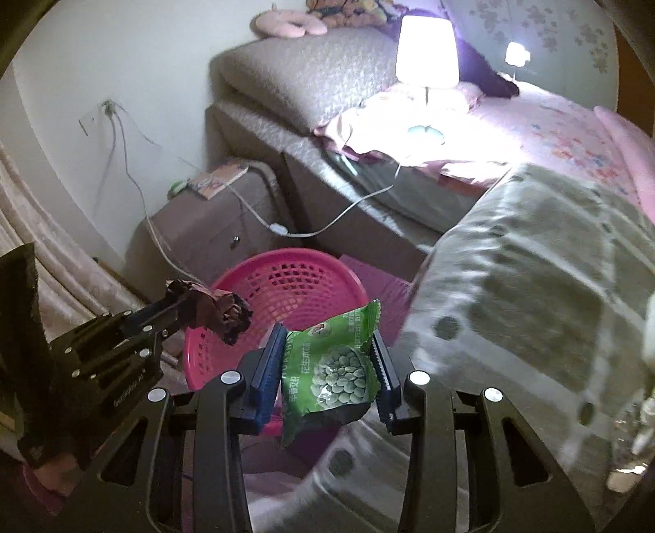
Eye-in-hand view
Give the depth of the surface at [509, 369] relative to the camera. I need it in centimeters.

11.0 cm

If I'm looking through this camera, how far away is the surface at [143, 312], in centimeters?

15.6 cm

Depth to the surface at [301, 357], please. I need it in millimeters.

100 mm

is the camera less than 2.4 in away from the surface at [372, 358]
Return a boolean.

False

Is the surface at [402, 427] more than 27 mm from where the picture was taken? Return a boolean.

True

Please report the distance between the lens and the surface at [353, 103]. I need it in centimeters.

77.4 cm

